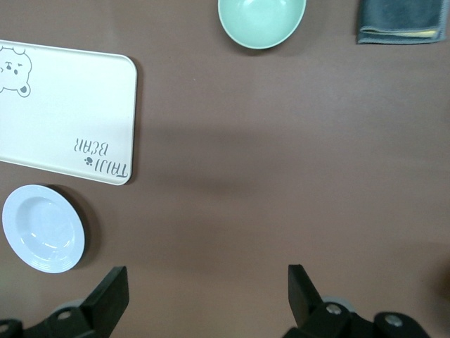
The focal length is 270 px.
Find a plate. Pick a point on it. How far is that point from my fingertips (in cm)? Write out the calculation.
Where the fingertips would meet: at (208, 269), depth ≈ 16.4 cm
Plate: at (43, 228), depth ≈ 65.4 cm
Forward = object depth − fingertip depth = 65.4 − 16.4 = 49.0 cm
Right of the fingertips ≈ -43.4 cm
Down from the fingertips ≈ 8.2 cm
Straight-line distance = √(forward² + right² + down²) = √(49.0² + (-43.4)² + 8.2²) = 66.0 cm
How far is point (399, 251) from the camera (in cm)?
50.2
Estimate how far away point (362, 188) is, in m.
0.49
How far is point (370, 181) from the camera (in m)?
0.49
